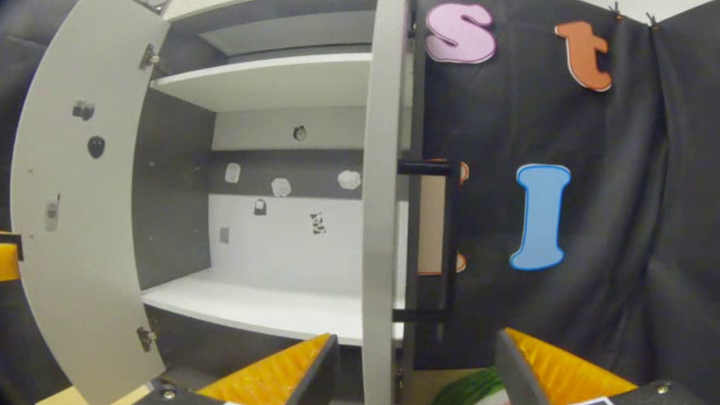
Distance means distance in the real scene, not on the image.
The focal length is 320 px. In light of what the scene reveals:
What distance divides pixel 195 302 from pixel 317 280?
0.306 metres

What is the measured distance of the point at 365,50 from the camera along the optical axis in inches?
26.88

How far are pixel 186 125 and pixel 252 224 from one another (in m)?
0.311

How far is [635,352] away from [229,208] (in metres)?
1.340

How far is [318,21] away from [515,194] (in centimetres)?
66.3

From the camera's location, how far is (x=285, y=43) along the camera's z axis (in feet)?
2.196

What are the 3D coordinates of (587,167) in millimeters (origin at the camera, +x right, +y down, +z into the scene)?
(623, -117, 705)

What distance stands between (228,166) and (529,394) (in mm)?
793

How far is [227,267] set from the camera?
76.2cm

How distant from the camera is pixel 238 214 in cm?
75.1

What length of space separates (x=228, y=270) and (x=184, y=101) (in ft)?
1.573

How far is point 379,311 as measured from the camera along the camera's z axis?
150mm

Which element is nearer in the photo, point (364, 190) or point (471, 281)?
point (364, 190)

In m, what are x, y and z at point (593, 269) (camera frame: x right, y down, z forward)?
(0.659, 0.222, 0.705)

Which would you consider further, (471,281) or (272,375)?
(471,281)

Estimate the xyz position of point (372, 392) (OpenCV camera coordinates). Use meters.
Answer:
(0.002, 0.128, 0.157)

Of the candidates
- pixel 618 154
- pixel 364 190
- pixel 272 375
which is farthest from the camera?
pixel 618 154

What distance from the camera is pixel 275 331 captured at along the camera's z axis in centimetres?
44.6

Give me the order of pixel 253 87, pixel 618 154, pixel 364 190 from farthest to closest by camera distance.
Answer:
pixel 618 154
pixel 253 87
pixel 364 190

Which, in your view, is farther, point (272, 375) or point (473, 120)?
point (473, 120)

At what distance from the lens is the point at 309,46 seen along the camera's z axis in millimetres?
691

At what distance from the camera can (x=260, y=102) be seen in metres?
0.660

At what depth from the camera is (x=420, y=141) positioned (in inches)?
15.60
